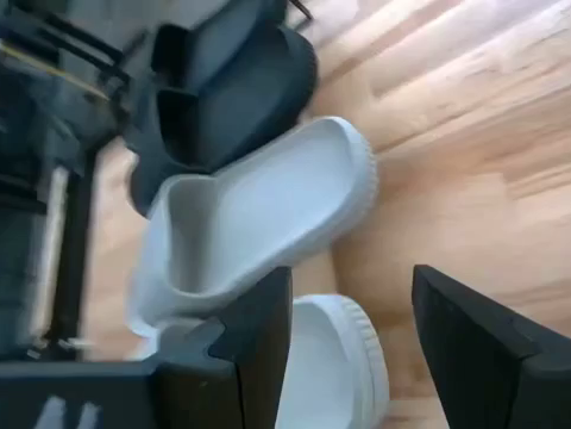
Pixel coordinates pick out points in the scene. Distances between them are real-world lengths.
The direct distance between point (x=93, y=305) and point (x=353, y=277) works out to 0.441 m.
The real-world distance between point (x=556, y=260) and point (x=8, y=308) is approximately 3.915 m.
The segment joining point (x=357, y=113) and point (x=271, y=257) has a length of 0.152 m.
Looking through the camera, point (x=271, y=257) is about 0.255 m away.
From the lens, point (x=155, y=107) is about 0.331 m away.
